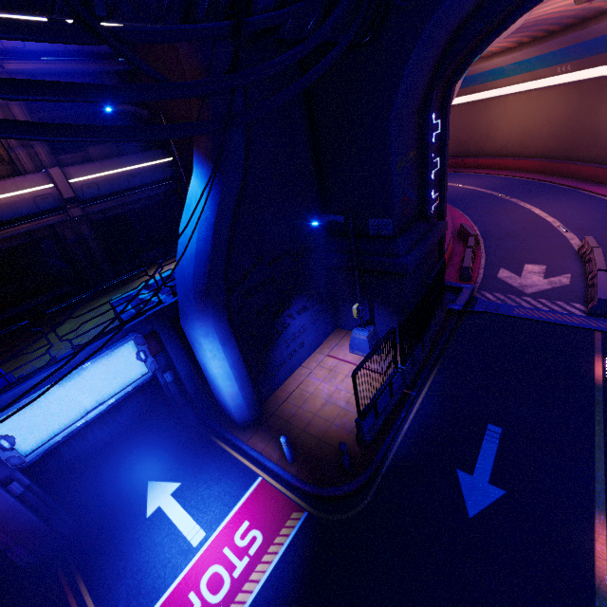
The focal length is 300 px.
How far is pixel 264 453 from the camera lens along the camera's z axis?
9.60 m

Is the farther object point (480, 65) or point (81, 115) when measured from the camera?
point (480, 65)

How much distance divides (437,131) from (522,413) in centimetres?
1083

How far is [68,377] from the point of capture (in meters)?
7.44

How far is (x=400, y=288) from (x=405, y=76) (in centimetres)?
656

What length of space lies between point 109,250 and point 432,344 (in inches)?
579

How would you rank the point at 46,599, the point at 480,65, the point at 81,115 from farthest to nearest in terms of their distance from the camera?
the point at 480,65 → the point at 81,115 → the point at 46,599

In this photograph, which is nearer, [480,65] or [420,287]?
[420,287]

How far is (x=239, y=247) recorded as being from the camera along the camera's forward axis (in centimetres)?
929

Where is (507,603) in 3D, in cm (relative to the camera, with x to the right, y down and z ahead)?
(401, 588, 595)

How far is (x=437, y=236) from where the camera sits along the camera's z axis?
40.9 feet

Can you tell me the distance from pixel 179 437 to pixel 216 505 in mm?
3249

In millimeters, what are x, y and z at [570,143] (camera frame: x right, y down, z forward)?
(24837, -14867, 28234)

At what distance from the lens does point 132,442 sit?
10.3 m

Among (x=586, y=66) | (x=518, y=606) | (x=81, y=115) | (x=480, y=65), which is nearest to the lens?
(x=518, y=606)

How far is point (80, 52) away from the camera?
1113 cm

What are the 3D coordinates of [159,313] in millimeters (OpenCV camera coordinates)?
(-4413, 306, 9320)

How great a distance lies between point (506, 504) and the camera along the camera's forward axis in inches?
290

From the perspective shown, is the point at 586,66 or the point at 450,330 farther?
the point at 586,66

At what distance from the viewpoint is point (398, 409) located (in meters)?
10.1

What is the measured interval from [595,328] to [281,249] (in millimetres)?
12320

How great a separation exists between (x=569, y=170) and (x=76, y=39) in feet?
125

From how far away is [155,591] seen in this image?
7223mm
